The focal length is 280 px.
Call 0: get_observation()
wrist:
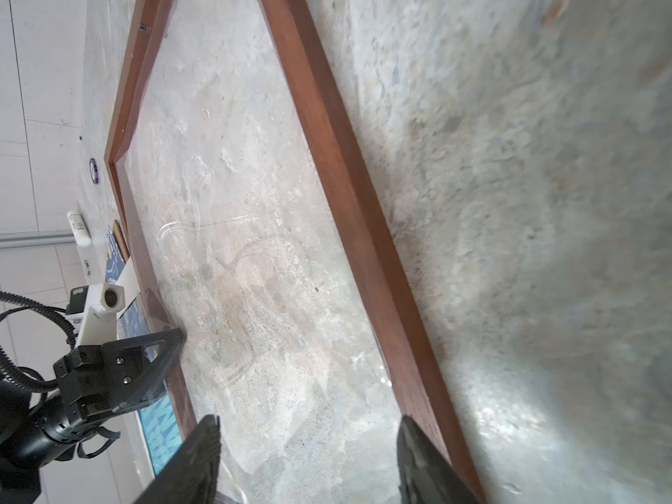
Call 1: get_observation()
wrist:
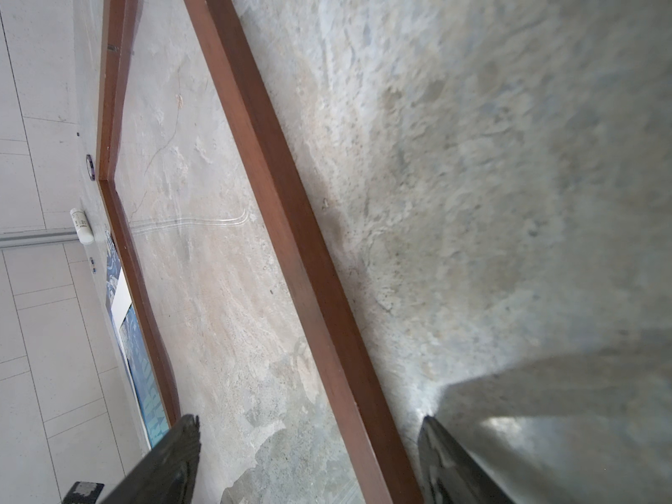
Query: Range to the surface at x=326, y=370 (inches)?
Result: 4.4
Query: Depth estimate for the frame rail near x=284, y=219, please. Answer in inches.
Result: 4.5
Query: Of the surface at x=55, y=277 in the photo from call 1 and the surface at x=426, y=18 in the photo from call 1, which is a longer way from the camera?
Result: surface at x=55, y=277 in the photo from call 1
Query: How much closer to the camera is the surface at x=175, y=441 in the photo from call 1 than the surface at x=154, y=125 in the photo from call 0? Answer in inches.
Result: 7.9
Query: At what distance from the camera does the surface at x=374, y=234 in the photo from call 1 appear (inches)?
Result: 4.1
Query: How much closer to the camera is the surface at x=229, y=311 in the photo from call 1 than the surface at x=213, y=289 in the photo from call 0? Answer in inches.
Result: 2.0
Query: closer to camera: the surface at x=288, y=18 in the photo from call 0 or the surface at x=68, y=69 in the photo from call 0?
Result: surface at x=288, y=18 in the photo from call 0
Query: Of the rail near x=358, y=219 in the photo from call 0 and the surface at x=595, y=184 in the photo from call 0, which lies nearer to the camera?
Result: surface at x=595, y=184 in the photo from call 0
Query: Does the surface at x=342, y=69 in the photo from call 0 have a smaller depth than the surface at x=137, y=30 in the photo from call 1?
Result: Yes.
